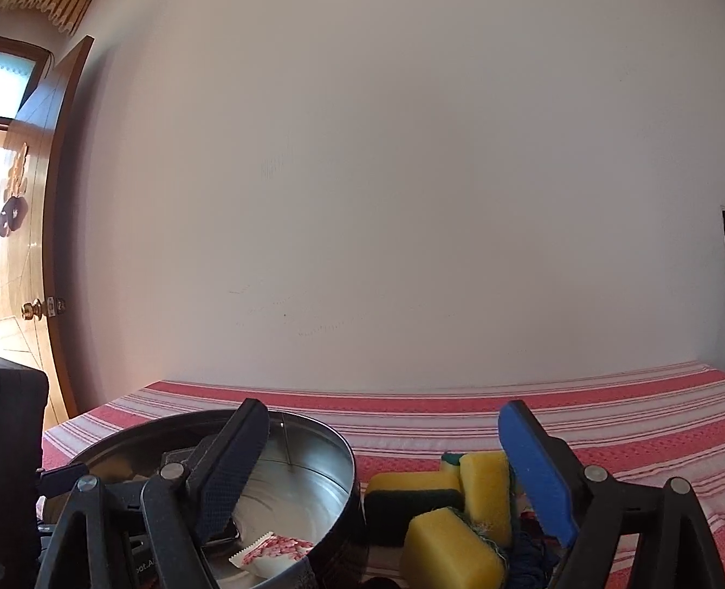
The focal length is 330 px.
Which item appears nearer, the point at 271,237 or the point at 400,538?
the point at 400,538

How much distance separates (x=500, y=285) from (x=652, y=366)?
1.164 ft

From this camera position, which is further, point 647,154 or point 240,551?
point 647,154

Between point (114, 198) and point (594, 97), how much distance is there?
112.5cm

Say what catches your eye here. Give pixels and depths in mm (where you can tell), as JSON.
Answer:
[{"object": "blue cloth", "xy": [531, 551]}, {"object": "tin", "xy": [336, 486], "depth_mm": 260}, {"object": "red-striped tablecloth", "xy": [623, 426], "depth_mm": 292}]

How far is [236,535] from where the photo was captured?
0.204 meters

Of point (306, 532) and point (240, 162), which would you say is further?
point (240, 162)

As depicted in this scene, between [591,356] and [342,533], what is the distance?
20.54 inches

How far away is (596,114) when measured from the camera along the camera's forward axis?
1.391 feet

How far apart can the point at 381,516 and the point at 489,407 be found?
302mm

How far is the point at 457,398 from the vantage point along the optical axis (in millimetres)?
492

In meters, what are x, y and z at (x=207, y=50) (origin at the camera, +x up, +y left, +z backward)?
(0.606, 0.390, -0.596)

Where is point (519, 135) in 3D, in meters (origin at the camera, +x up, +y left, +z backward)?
(0.270, -0.257, -0.468)

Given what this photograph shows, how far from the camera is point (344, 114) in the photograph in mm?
535

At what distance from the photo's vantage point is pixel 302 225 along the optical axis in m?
0.571

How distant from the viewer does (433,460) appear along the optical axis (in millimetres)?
322

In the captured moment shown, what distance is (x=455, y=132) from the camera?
0.494 meters

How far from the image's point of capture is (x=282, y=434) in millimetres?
322
